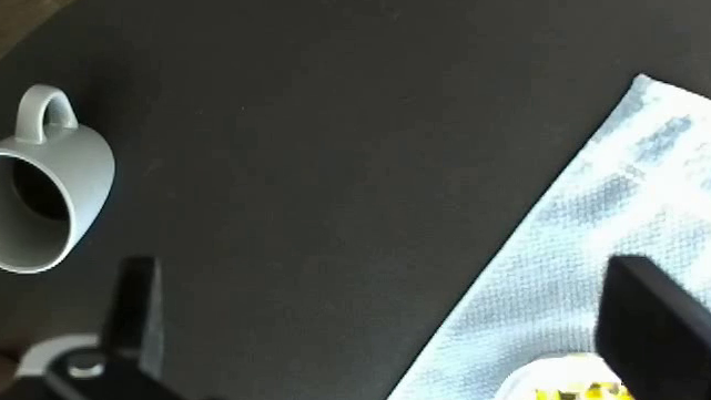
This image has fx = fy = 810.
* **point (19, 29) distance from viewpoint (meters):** 1.372
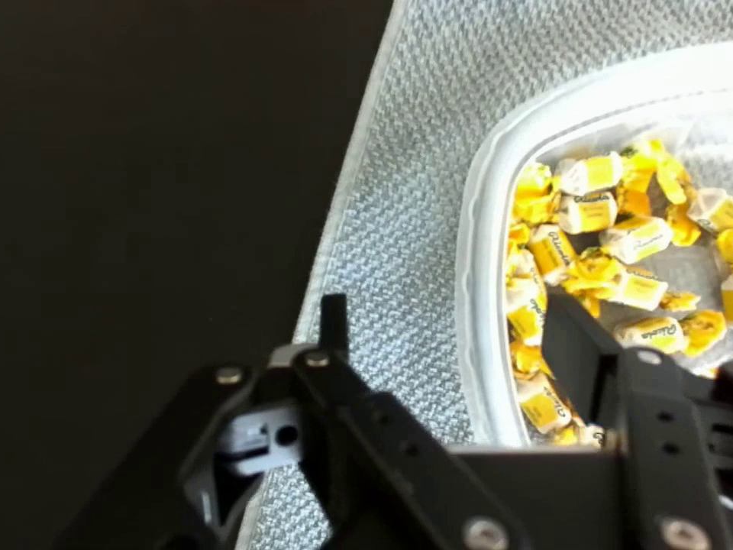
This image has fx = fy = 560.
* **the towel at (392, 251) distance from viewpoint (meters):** 0.237
